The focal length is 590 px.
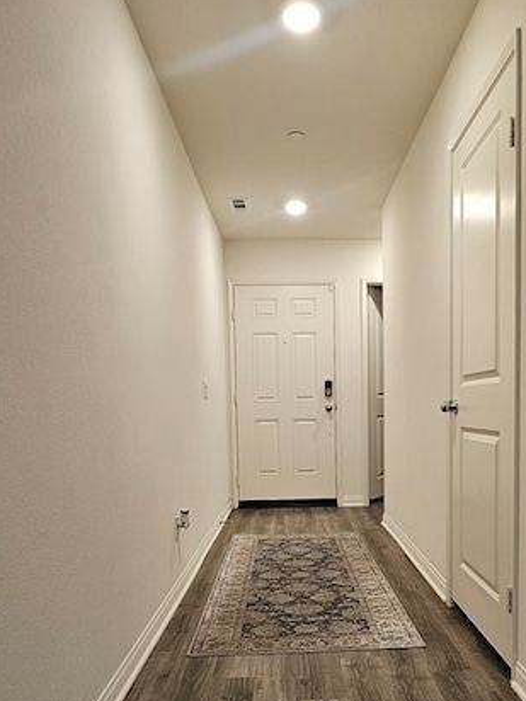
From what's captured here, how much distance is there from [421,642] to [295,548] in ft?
5.61

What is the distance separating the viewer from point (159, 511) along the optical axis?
2.49 metres

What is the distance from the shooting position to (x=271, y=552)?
12.0 feet

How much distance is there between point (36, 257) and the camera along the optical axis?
1.44 meters

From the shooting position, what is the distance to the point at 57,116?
164 centimetres

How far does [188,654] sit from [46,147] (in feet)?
5.55

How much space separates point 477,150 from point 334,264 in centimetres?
322

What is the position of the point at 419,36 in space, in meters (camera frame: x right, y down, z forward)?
(0.65, -1.22, 2.54)

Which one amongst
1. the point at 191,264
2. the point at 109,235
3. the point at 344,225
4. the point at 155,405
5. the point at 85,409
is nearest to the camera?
the point at 85,409

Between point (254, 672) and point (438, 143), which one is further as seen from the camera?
point (438, 143)

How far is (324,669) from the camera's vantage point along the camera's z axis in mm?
1871

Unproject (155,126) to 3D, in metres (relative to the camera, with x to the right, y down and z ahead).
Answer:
(-0.44, -0.94, 2.84)

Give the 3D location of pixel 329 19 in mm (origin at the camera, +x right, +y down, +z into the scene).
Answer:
(271, -1213, 2444)

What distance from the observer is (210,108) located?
10.4 ft

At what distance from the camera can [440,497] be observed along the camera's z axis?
2.72 m

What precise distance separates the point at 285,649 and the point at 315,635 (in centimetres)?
17

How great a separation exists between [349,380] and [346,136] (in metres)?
2.42

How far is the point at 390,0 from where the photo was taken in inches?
91.7

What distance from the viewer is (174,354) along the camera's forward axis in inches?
121

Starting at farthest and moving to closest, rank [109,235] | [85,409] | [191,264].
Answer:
[191,264] → [109,235] → [85,409]

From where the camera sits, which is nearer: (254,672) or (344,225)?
(254,672)

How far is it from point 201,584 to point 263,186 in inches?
105

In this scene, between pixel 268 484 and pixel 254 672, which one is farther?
pixel 268 484
